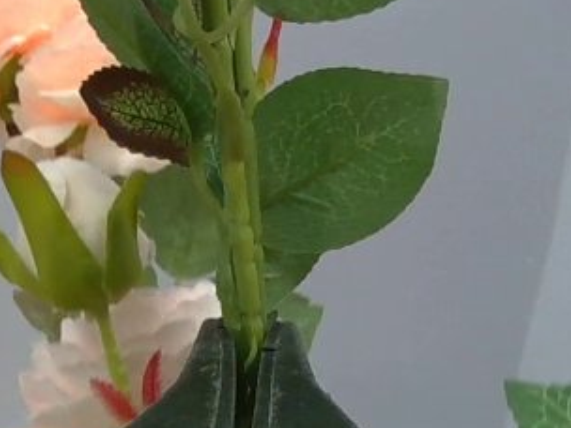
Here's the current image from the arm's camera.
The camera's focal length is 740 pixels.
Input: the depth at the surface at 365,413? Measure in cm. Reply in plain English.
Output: The surface at 365,413 sits 58.1 cm from the camera.
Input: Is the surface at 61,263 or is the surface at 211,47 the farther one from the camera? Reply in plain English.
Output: Of the surface at 61,263 and the surface at 211,47, the more remote from the camera is the surface at 61,263.
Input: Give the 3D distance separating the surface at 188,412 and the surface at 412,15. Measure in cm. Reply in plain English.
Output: The actual distance between the surface at 188,412 and the surface at 412,15 is close to 43.7 cm.
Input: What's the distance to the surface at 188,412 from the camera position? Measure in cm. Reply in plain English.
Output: Relative to the camera, the surface at 188,412 sits at a depth of 9.7 cm.
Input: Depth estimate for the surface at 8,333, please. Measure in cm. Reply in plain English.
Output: The depth of the surface at 8,333 is 48.0 cm.
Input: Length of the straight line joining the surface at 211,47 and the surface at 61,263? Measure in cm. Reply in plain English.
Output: Taking depth into account, the surface at 211,47 and the surface at 61,263 are 6.7 cm apart.
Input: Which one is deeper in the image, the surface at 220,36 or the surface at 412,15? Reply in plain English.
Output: As for the surface at 412,15 and the surface at 220,36, the farther away is the surface at 412,15.
